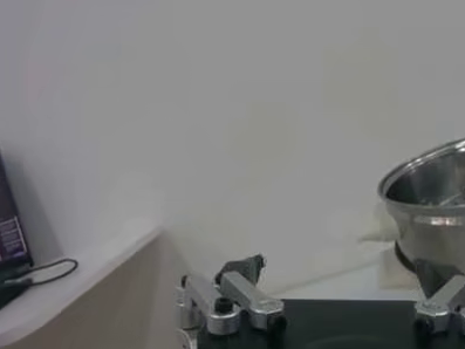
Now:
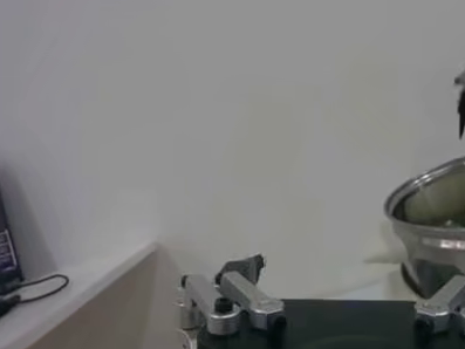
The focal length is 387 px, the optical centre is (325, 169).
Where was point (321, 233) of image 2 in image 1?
[320, 217]
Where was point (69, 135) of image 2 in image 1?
[73, 124]
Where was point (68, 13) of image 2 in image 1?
[68, 4]
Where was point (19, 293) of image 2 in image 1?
[30, 276]
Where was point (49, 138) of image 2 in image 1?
[53, 128]
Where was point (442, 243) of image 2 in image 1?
[432, 220]
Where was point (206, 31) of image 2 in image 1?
[205, 20]
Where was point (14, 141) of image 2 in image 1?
[19, 130]
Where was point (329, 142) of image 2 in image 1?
[327, 128]
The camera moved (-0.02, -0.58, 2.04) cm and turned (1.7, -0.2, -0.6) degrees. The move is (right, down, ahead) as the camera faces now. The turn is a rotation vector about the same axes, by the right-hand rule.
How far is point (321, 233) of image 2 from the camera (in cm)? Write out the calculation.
Same point in image 1: (320, 217)
Lens distortion: small
Without the rotation = (320, 217) rotated by (-1.7, 0.2, 0.6) degrees = (321, 229)
Shift in y = 229 - 233 = -4 px, too small to triangulate
Depth by eye ≈ 71.8 cm
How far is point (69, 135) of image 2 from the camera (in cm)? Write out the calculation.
Same point in image 1: (73, 124)
Lens distortion: small
Without the rotation = (73, 124) rotated by (-1.7, 0.2, 0.6) degrees = (76, 133)
Shift in x = 76 - 69 = 7 px, too small to triangulate
Depth by eye ≈ 70.2 cm
